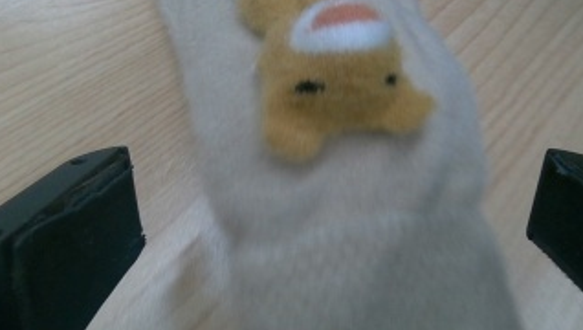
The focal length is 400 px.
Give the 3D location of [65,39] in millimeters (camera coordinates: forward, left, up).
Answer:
(159, 89, 49)

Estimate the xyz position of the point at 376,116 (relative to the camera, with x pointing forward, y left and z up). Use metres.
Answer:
(0.133, -0.029, 0.016)

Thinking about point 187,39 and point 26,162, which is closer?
point 26,162

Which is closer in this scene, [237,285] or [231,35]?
[237,285]

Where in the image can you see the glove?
(351, 226)

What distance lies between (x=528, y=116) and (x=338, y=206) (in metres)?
0.10

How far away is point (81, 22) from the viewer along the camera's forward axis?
16.3cm

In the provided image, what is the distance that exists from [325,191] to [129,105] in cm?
8.2

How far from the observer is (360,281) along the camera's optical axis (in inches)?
4.15

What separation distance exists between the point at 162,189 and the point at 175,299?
3.7cm

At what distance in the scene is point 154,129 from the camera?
14.7 centimetres

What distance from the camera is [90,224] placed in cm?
6.8

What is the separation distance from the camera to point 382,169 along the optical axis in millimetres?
133

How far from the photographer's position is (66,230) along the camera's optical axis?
0.206ft

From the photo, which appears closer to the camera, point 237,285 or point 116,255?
point 116,255

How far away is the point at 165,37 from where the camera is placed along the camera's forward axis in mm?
163

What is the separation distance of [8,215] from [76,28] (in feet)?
0.42

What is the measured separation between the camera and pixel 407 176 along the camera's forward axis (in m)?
0.13
